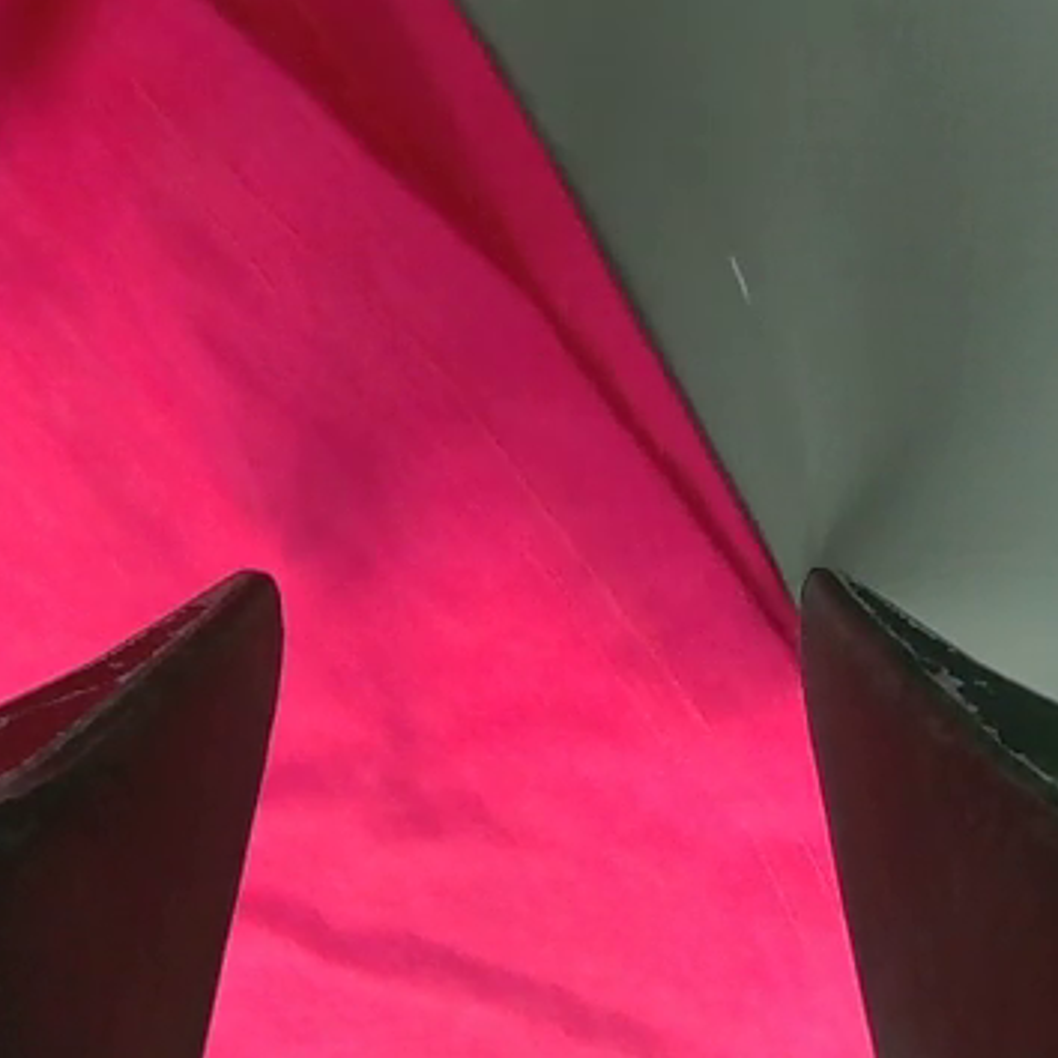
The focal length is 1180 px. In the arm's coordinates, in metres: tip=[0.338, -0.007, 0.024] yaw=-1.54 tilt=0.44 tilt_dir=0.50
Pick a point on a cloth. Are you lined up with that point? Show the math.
Cloth: pixel (106, 246)
Spot straight below the gripper: (552, 557)
Offset right in the image ≈ -0.056 m
Offset up in the image ≈ 0.041 m
Image right, in the arm's axes = (cos(yaw), sin(yaw)) = (cos(-1.54), sin(-1.54)) = (0.031, -1.000)
Image up, in the arm's axes = (-sin(yaw), cos(yaw)) = (1.000, 0.031)
Move = offset right × image right + offset up × image up = -0.056 × (0.031, -1.000) + 0.041 × (1.000, 0.031) = (0.039, 0.057) m
New position = tip + move = (0.338, -0.007) + (0.039, 0.057) = (0.377, 0.050) m
Length of the move = √(0.039² + 0.057²) = 0.069 m
Lined up (within 0.02 m)? 0.069 ≥ 0.02, so no
